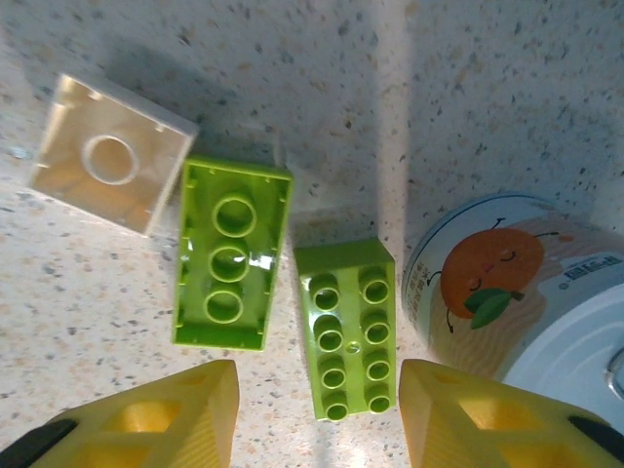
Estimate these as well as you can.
Which side of the longer white lego at (113, 150), right or left from the camera's view, is nearer to the lime green lego at (345, 278) for a hand to reach in? Answer: right
Explaining to a person looking back at the camera: is the longer white lego at (113, 150) on their left or right relative to the lime green lego at (345, 278)? Answer: right
